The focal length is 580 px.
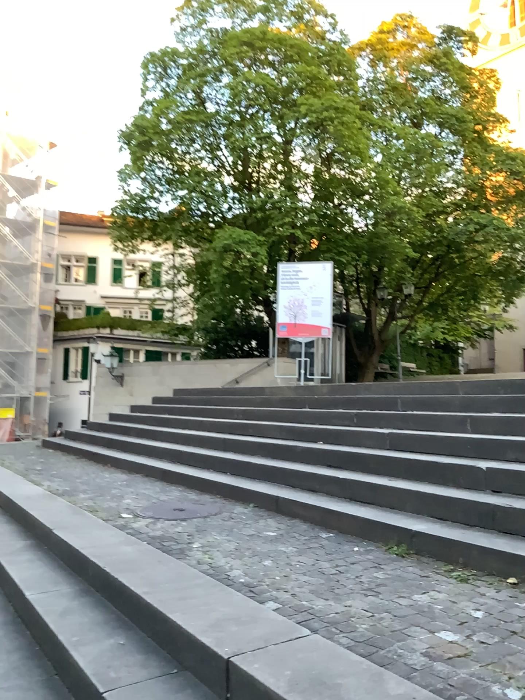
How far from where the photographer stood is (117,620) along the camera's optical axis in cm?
253

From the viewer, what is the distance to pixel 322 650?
6.20 feet

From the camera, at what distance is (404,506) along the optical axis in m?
3.58

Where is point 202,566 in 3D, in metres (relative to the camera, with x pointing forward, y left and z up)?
(2.91, 0.30, -1.12)

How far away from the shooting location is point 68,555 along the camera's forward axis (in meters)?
3.52

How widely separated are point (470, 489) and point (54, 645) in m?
2.43

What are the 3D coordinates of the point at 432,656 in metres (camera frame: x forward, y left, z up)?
(1.88, -0.55, -1.01)

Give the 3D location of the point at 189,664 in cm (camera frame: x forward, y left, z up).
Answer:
(201, 25, -111)

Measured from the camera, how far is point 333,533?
11.8ft

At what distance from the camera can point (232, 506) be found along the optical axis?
4457 millimetres

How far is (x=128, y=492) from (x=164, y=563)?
2.11 metres

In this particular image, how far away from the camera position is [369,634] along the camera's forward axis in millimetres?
2057

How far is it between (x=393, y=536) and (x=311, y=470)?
1.50 m

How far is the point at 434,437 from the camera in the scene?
4.41 meters

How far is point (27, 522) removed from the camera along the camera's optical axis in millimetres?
4293
